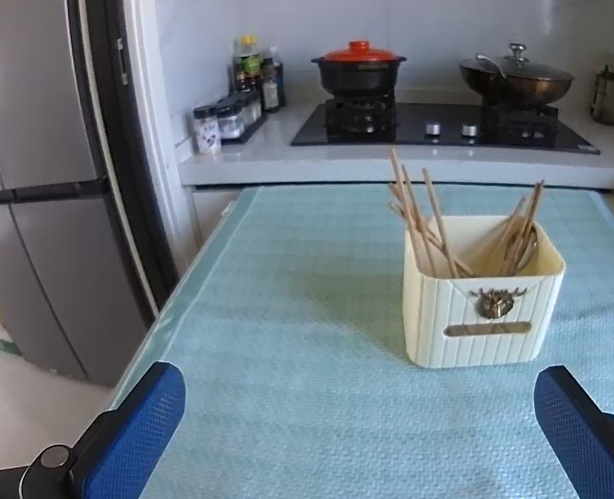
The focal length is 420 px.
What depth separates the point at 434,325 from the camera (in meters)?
0.400

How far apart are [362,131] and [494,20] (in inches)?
24.98

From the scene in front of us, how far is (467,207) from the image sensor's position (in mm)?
733

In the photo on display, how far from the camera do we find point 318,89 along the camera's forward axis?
4.333 feet

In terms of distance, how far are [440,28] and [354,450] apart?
124.5cm

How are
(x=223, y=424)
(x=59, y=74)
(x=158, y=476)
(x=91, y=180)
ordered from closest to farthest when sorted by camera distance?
(x=158, y=476), (x=223, y=424), (x=59, y=74), (x=91, y=180)

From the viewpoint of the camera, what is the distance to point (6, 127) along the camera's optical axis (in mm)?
882

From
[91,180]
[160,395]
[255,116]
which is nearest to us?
[160,395]

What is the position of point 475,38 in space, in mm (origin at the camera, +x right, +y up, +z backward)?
(520, 680, -1136)

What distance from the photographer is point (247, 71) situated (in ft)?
3.848

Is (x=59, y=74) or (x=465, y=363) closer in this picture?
(x=465, y=363)

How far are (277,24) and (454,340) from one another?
1193 millimetres

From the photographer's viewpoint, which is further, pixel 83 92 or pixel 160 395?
pixel 83 92

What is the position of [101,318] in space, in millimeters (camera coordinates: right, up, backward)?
(-628, -205, -1155)

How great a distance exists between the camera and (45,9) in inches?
27.59

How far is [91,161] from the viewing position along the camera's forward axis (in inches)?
34.64

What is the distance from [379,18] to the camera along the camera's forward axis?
1166 millimetres

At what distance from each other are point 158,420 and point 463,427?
34.8 cm

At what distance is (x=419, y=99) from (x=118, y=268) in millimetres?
1038

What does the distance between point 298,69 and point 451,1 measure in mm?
545

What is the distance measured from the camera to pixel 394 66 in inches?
38.85

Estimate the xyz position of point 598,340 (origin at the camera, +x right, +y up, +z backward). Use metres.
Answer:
(0.358, -0.115, -0.419)
